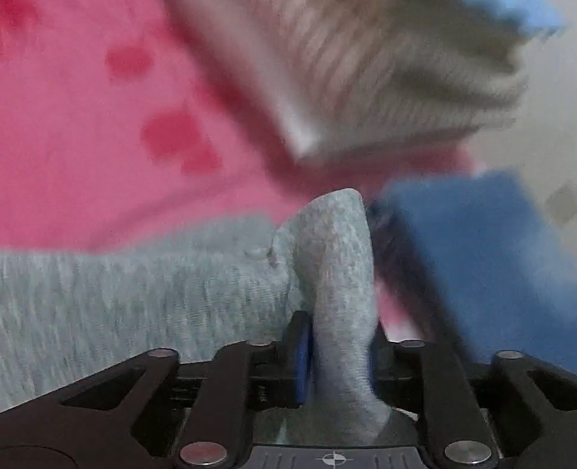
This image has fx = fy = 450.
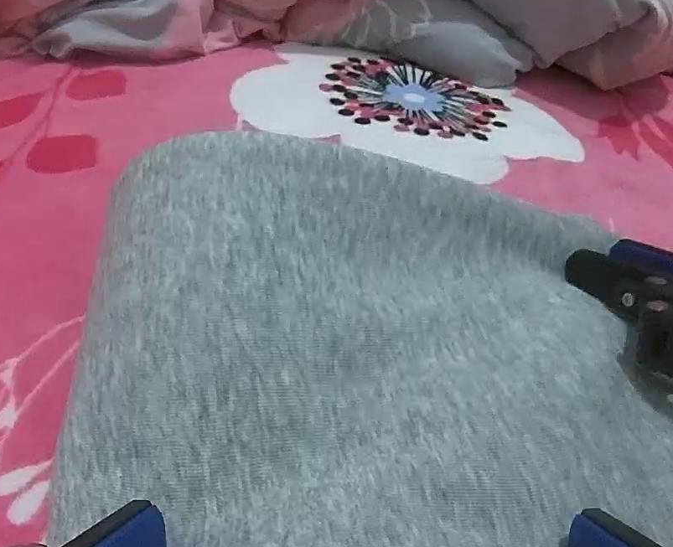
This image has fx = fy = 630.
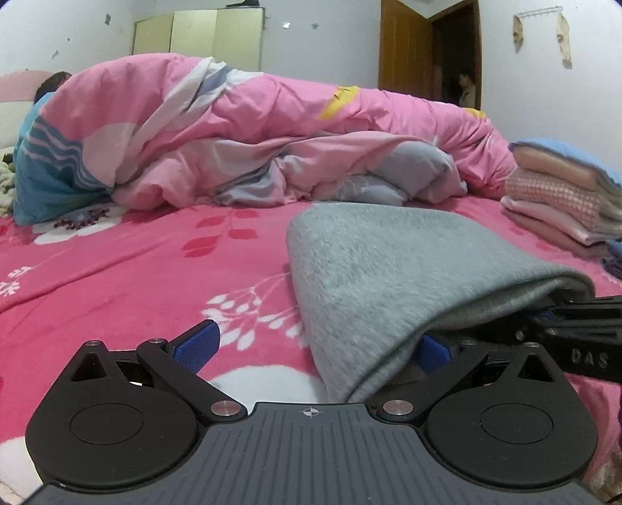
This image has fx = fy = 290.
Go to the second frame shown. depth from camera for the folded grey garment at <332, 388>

176 mm.

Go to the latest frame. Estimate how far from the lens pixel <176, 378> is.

69 mm.

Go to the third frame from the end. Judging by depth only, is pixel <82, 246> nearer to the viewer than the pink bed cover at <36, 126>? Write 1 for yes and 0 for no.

1

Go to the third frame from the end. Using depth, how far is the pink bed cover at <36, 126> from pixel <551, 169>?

1176 mm.

